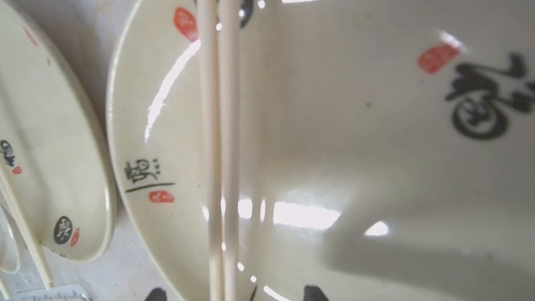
Question: Report the larger plate near <447, 15>'s offset above or below the gripper's aim line in the gripper's frame. Answer in a sentence.
Answer: Looking through the wrist camera, the vertical separation between the gripper's forward line and the larger plate near <447, 15> is 8.1 cm up.

Question: By how much, and which way, is the larger plate near <447, 15> off to the side of the gripper? Answer in a sentence.
Answer: The TCP must translate sideways to align with the larger plate near <447, 15>, by 4.5 cm right.

